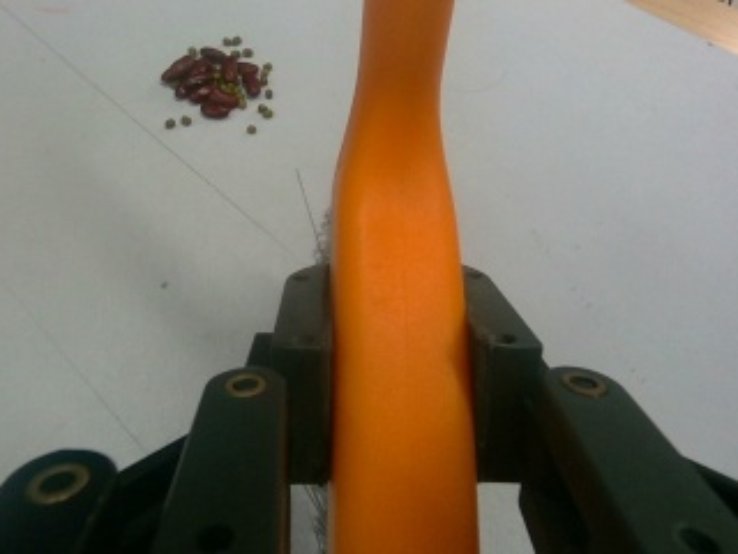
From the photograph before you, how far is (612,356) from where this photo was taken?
208 millimetres

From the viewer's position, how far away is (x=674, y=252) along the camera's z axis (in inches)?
9.40

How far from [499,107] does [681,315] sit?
137mm

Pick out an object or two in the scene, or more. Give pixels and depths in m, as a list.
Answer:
- orange handle [400, 264]: 0.089 m

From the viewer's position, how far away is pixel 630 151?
0.270 m

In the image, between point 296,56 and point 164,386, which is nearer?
point 164,386

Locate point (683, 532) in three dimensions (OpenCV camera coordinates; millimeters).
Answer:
(30, 24, 49)

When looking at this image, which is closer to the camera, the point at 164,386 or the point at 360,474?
the point at 360,474

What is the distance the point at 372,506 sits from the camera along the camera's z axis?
72 mm

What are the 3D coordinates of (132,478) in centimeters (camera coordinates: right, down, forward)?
(-3.0, 2.5, 6.1)

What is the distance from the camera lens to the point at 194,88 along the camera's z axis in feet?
0.836

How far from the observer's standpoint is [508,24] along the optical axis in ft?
1.044

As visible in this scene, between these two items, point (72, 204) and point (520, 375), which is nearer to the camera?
point (520, 375)

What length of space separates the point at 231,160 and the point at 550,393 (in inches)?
8.01

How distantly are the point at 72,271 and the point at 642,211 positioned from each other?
0.854 ft

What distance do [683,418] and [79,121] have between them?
298 mm

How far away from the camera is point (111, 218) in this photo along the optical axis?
0.701 ft

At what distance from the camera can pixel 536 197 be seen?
247mm
